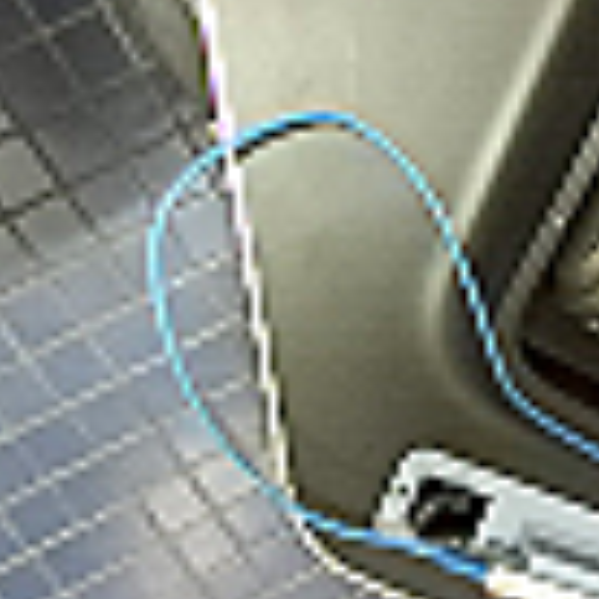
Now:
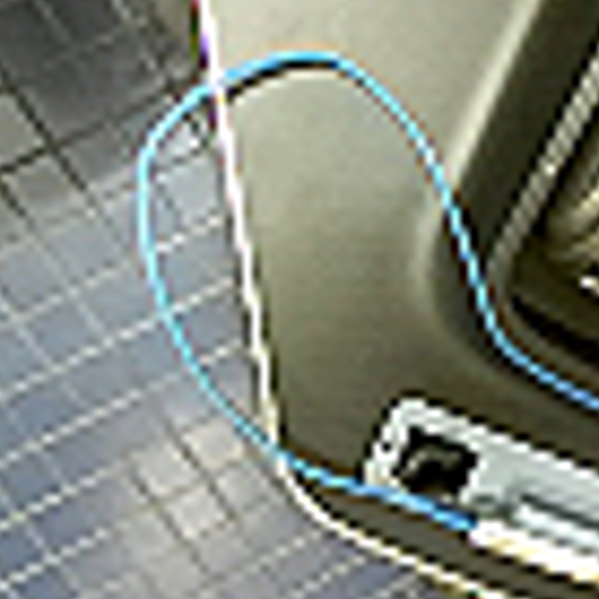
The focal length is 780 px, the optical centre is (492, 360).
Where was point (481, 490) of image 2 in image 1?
[490, 534]
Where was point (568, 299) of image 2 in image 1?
[577, 343]
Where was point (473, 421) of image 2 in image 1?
[479, 464]
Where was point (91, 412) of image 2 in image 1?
[102, 447]
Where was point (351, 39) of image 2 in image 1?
[359, 95]
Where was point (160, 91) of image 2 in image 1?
[167, 133]
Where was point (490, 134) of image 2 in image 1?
[498, 185]
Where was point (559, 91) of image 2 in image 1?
[568, 141]
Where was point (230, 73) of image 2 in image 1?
[238, 134]
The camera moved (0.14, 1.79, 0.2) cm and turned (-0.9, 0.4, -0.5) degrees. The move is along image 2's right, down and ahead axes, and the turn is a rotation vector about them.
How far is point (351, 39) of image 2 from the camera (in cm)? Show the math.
Same point in image 1: (359, 95)
Lens distortion: small
Corrected for the turn = (359, 95) rotated by (0.9, -0.4, 0.5) degrees = (355, 80)
Parallax in y = 80 - 39 = 41 px
Pixels from centre = 80 - 360 = -280 px
Depth = (focal length · move down - pixels from centre · move ahead) / parallax = (780 · 1.79 - (-280) · 0.2) / 41 = (1396.2 - (-56)) / 41 = 1452.2 / 41 = 35.4 cm
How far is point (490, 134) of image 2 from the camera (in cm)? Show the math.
Same point in image 1: (498, 185)
Lens distortion: small
Corrected for the turn = (498, 185) rotated by (0.9, -0.4, 0.5) degrees = (494, 172)
Parallax in y = 172 - 134 = 38 px
Pixels from centre = 172 - 360 = -188 px
Depth = (focal length · move down - pixels from centre · move ahead) / parallax = (780 · 1.79 - (-188) · 0.2) / 38 = (1396.2 - (-37.6)) / 38 = 1433.8 / 38 = 37.7 cm
